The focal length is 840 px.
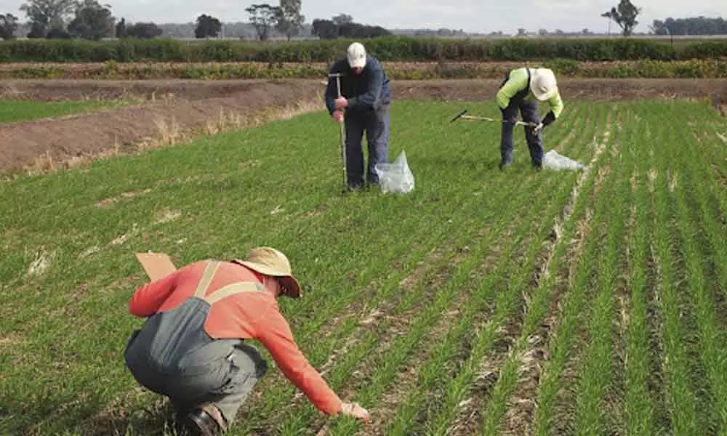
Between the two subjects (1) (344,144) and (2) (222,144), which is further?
(2) (222,144)

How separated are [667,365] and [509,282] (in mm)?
1800

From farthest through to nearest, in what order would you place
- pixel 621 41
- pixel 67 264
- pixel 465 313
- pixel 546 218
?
pixel 621 41, pixel 546 218, pixel 67 264, pixel 465 313

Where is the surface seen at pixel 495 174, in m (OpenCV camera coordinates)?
(1.78, -0.58, 11.30)

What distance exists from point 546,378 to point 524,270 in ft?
7.27

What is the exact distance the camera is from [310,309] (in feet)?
18.8

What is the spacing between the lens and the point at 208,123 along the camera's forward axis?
19.8 m

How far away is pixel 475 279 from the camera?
6.48 m

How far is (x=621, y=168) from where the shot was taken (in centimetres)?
1188

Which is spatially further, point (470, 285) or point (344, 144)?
point (344, 144)

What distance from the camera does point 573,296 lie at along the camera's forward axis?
5.89 metres

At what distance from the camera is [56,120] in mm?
17156

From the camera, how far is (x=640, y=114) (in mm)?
22094

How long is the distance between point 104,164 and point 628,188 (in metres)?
7.43

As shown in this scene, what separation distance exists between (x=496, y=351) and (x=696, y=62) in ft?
124

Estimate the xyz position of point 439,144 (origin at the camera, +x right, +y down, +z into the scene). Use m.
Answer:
(1.35, -1.30, 14.95)

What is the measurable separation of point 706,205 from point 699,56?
3705 cm

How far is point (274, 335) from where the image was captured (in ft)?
11.4

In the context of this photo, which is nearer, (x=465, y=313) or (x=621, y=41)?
(x=465, y=313)

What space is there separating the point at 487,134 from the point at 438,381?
12.4 meters

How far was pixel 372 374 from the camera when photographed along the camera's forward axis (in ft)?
15.1

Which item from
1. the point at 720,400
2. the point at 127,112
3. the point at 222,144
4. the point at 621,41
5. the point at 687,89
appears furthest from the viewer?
the point at 621,41

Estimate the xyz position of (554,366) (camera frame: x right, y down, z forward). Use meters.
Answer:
(1.05, 0.82, 4.64)
